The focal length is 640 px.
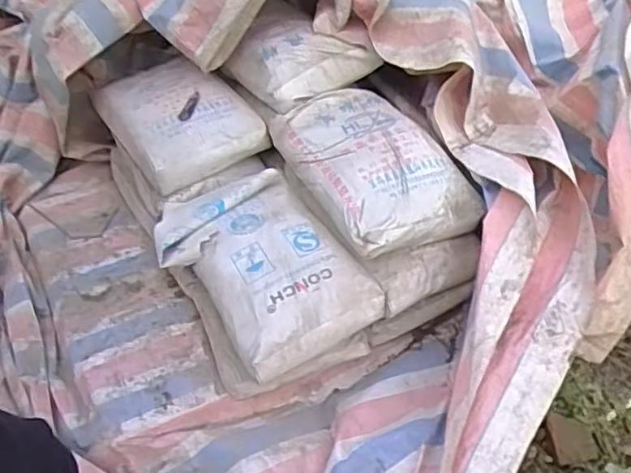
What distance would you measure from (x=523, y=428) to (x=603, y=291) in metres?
0.465

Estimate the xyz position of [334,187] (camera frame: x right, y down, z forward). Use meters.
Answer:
(0.050, -0.130, 1.686)

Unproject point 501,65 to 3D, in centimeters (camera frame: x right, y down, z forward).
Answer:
(55.3, -51.0, 189.8)

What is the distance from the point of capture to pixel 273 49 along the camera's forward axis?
1875 mm

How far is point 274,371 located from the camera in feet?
5.090

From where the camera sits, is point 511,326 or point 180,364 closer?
point 511,326

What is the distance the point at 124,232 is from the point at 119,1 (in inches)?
27.51

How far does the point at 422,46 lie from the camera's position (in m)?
1.808

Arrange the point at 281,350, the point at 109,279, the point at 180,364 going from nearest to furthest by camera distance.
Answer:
the point at 281,350, the point at 180,364, the point at 109,279

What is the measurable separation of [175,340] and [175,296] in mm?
153

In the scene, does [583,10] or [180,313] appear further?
[583,10]

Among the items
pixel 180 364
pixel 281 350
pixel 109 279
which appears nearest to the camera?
pixel 281 350

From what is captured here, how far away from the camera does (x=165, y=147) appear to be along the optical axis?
5.898ft

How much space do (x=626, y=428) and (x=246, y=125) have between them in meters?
1.320

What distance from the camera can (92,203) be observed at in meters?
2.103

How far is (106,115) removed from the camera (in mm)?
1957

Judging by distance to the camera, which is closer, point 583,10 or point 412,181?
point 412,181

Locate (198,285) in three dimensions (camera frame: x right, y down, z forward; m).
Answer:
(-0.321, 0.134, 1.748)

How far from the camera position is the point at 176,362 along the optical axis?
1722 mm

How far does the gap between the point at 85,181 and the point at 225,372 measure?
93.9cm

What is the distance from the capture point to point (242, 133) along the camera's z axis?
1.831m

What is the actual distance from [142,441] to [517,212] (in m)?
1.074

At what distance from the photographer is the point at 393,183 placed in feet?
5.307
